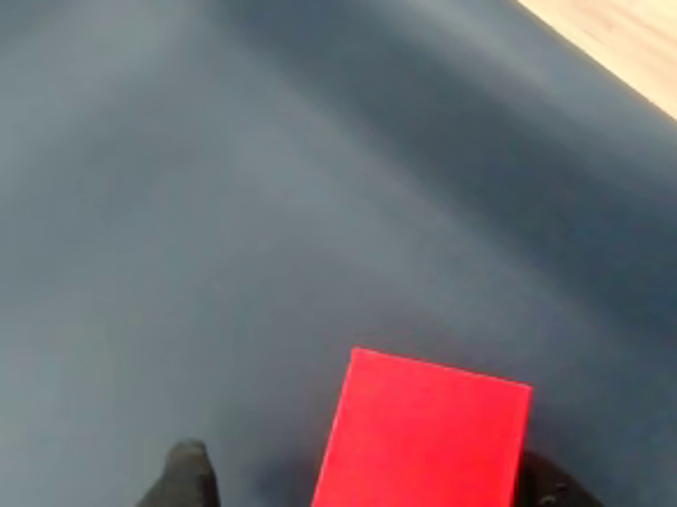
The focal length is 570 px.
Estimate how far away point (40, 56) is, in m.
0.179
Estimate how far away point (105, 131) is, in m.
0.172
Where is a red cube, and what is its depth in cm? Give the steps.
Position in the image: (419, 466)
Endpoints: (329, 441), (516, 488)
Size in the image = sqrt((516 - 329)^2 + (488 - 441)^2) = 193 px
Physical size ≈ 3.9 cm
Distance = focal length * physical size / size in the image = 570 * 3.9 / 193 = 11.5 cm
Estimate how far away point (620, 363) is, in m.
0.150
